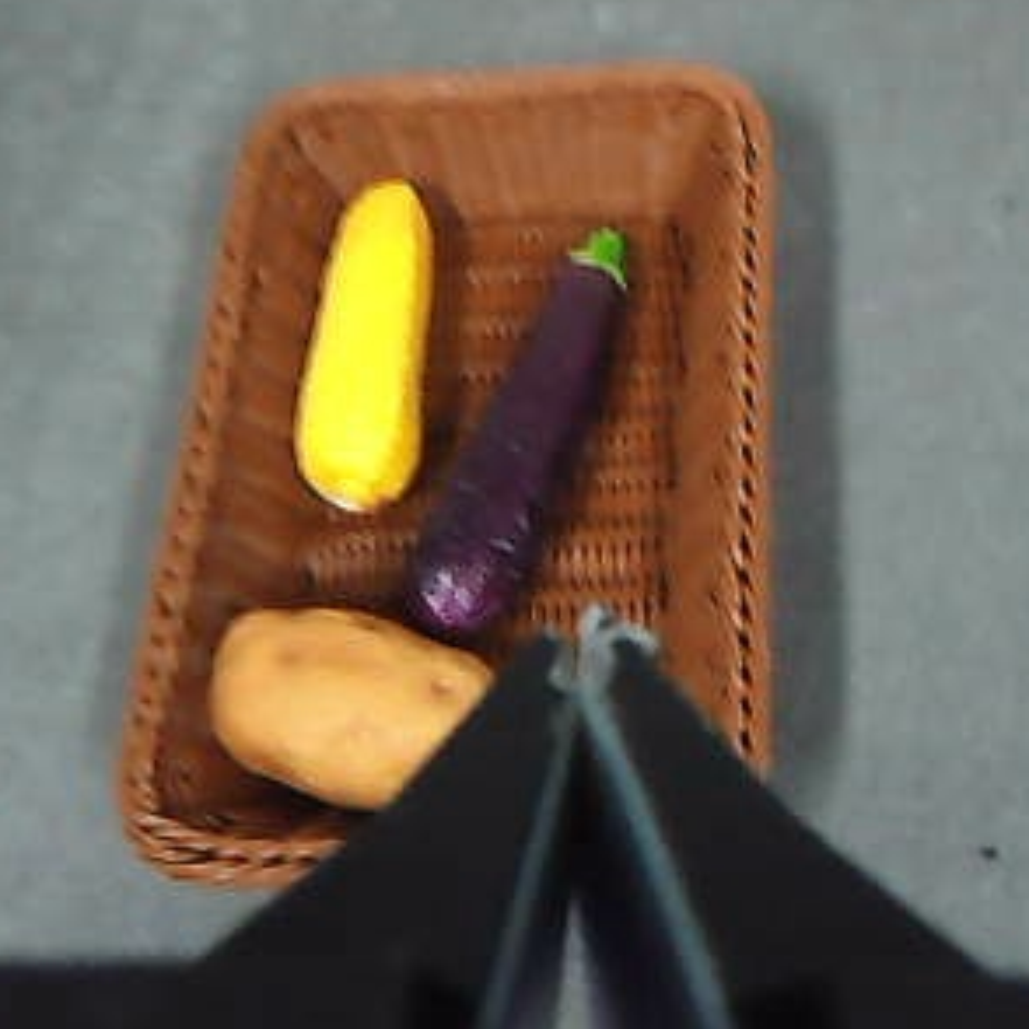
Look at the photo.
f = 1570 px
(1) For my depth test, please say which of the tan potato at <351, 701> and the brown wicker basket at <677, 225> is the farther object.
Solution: The brown wicker basket.
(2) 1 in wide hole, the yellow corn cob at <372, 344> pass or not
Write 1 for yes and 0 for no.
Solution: 0
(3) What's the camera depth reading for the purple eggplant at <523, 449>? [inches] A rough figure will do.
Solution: About 20 in.
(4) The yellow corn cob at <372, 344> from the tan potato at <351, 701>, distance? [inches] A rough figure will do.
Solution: About 5 in.
